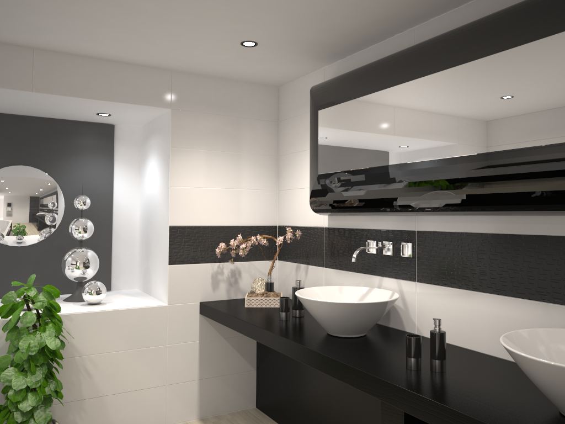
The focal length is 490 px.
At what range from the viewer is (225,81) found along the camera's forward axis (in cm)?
375

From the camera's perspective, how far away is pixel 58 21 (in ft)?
8.76

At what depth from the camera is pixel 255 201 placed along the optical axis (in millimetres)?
3848

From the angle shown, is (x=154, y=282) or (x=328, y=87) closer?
(x=328, y=87)

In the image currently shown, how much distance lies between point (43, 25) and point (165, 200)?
138 centimetres

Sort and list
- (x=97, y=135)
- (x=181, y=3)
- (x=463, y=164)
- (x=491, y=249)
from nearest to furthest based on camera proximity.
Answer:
(x=463, y=164)
(x=491, y=249)
(x=181, y=3)
(x=97, y=135)

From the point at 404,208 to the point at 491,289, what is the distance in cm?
56

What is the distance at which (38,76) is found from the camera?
122 inches

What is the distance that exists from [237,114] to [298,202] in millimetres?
841

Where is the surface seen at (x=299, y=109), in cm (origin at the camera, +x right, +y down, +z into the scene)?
(13, -66, 371)

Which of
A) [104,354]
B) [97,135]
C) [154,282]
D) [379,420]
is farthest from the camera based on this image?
[97,135]

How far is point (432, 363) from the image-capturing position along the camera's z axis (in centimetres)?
200

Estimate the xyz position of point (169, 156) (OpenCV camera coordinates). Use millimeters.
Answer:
(-812, -283, 3517)

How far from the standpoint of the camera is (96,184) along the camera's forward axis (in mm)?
4027

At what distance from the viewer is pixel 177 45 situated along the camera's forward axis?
303cm

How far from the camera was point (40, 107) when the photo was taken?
3518 millimetres

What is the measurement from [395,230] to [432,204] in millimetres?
497

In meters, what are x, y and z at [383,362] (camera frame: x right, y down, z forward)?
(0.43, 0.72, 2.11)

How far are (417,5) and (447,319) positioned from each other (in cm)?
158

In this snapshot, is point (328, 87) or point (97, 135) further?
point (97, 135)

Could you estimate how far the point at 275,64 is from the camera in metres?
3.40

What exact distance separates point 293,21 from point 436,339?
1755 millimetres

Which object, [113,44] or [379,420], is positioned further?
[113,44]
